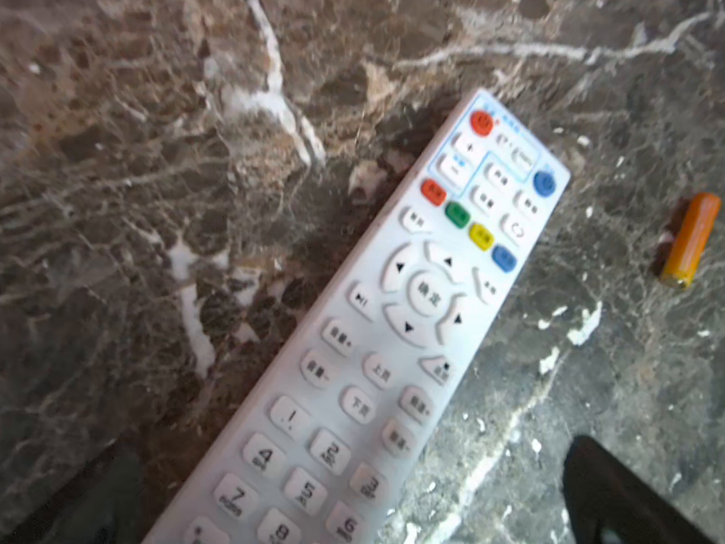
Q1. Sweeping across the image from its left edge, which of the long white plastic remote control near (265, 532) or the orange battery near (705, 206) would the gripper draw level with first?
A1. The long white plastic remote control.

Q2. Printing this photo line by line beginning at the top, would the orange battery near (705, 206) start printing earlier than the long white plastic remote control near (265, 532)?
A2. Yes.

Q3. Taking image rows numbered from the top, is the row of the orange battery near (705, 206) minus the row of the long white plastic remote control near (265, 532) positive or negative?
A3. Negative.

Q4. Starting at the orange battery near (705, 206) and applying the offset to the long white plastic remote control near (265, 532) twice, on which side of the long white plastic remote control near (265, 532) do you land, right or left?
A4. Left.

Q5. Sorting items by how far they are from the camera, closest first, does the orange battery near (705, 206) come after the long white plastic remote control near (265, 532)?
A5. Yes.

